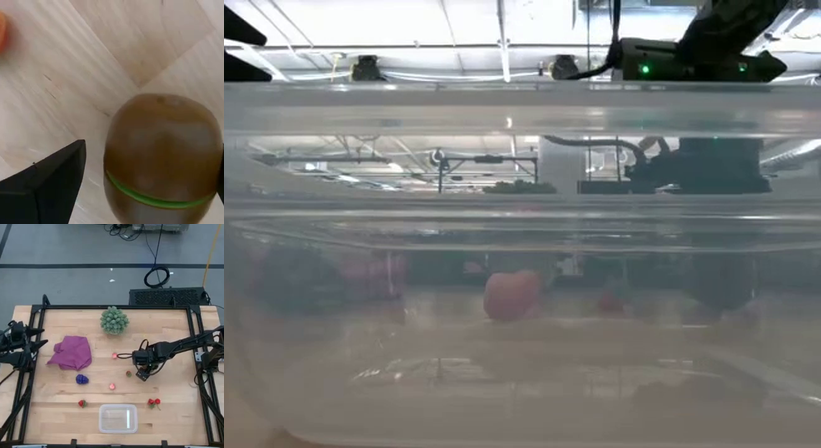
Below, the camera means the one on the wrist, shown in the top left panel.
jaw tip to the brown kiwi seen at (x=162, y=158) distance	2.4 centimeters
